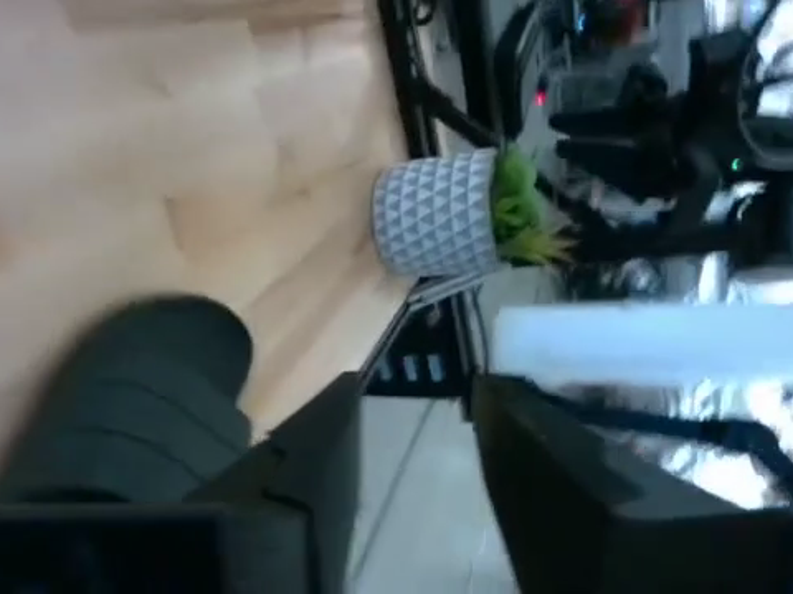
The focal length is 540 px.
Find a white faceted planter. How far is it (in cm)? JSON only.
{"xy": [435, 238], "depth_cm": 51.6}
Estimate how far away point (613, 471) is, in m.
0.065
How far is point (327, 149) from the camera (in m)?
0.450
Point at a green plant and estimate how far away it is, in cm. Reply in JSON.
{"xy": [529, 223], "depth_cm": 52.8}
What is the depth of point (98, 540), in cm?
3.4
